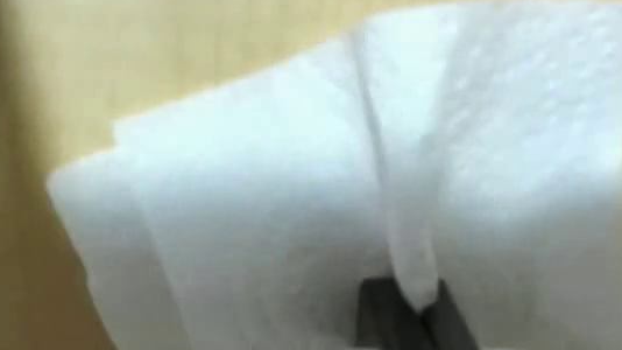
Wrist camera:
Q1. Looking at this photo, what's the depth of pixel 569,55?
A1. It's roughly 17.5 cm from the lens.

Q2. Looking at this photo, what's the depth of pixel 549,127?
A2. It's roughly 17.5 cm from the lens.

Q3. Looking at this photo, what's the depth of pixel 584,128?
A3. It's roughly 17.7 cm from the lens.

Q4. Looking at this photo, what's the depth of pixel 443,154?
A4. It's roughly 16.8 cm from the lens.

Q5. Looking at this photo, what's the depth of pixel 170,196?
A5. It's roughly 16.9 cm from the lens.

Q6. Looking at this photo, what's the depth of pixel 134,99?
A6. It's roughly 16.8 cm from the lens.

